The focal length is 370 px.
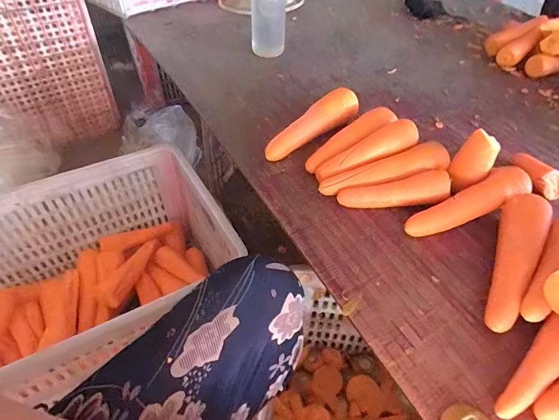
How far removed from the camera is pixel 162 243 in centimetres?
85.0

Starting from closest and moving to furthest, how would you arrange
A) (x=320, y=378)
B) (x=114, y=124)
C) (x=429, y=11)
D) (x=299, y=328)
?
1. (x=299, y=328)
2. (x=320, y=378)
3. (x=429, y=11)
4. (x=114, y=124)

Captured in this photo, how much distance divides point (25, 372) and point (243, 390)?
316 mm

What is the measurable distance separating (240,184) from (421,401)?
2.499ft

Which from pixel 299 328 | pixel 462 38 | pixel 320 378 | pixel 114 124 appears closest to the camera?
pixel 299 328

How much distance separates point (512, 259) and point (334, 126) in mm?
358

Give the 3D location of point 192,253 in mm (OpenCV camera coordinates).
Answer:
(-206, 102, 867)

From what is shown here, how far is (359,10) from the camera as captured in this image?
3.503 ft

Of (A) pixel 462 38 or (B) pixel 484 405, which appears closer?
(B) pixel 484 405

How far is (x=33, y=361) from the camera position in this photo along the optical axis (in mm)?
471

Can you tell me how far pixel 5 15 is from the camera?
925 mm

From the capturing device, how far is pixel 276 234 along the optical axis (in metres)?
1.030

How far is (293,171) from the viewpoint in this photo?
61.5 centimetres

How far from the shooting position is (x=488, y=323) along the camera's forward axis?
17.32 inches

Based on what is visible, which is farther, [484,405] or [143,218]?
[143,218]

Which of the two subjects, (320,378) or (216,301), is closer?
(216,301)

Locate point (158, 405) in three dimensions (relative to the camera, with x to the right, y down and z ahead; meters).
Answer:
(-0.109, 0.176, 0.331)

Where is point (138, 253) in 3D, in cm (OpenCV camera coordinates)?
(-31.2, 9.7, 81.2)

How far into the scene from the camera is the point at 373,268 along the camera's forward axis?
50.1cm

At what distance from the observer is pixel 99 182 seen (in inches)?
29.00

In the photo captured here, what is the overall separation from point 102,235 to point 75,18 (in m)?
0.633

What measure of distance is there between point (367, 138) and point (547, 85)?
57.2 cm

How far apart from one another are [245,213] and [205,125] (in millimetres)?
289
